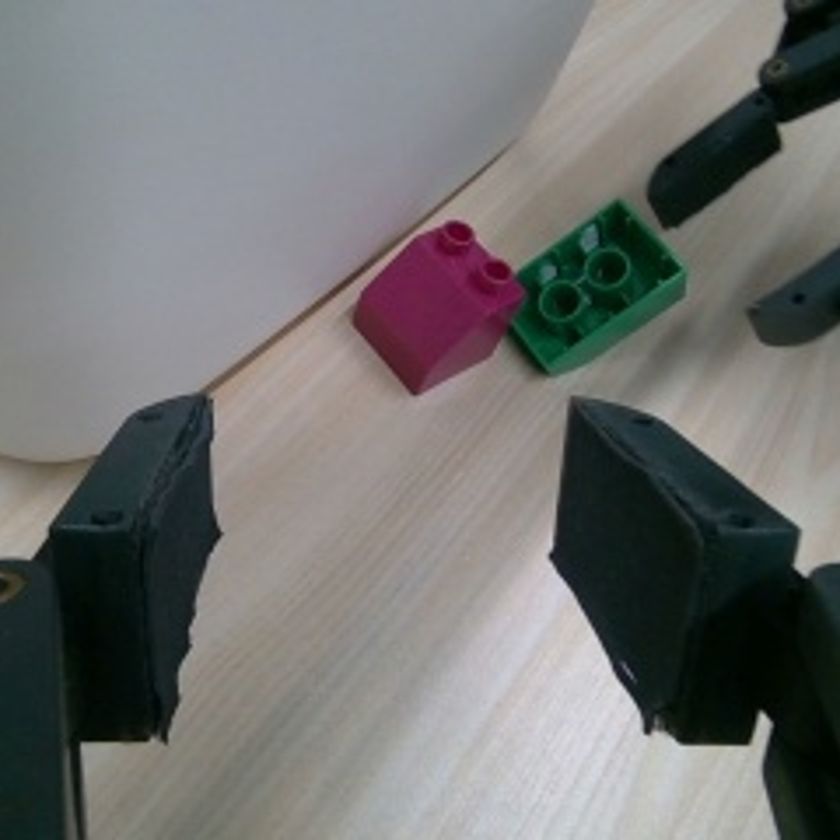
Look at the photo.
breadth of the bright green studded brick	3.4 centimeters
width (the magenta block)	4.1 centimeters
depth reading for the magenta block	20.8 centimeters
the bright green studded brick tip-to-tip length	5.2 centimeters
